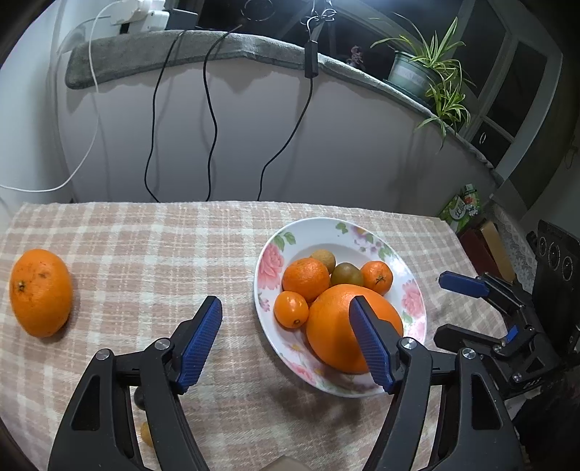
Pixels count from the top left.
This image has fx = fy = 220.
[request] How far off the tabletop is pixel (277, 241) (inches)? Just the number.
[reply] 1.2
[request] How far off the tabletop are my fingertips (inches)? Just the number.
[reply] 2.4
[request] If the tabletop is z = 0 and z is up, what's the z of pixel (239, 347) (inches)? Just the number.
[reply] 0.0
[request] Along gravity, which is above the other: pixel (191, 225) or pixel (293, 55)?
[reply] pixel (293, 55)
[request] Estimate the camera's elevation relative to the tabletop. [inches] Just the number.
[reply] 7.0
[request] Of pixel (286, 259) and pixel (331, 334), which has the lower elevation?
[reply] pixel (286, 259)
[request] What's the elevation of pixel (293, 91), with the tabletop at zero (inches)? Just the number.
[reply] 4.3
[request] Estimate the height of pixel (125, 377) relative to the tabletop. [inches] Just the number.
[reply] 3.4
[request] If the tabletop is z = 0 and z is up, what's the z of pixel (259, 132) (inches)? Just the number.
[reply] 0.7
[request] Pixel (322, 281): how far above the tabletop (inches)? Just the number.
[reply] 1.7
